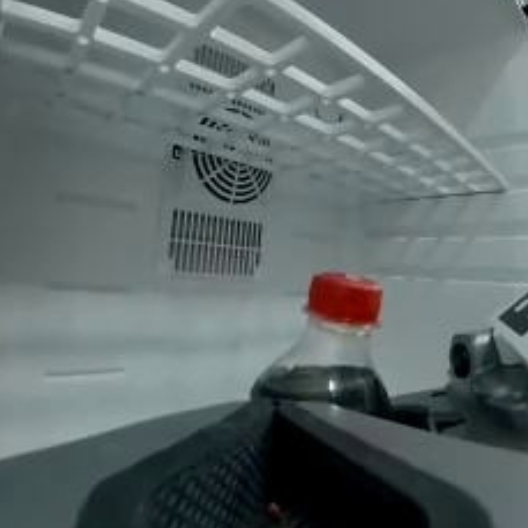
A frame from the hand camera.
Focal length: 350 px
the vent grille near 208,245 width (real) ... 49 millimeters
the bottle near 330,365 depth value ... 158 millimeters
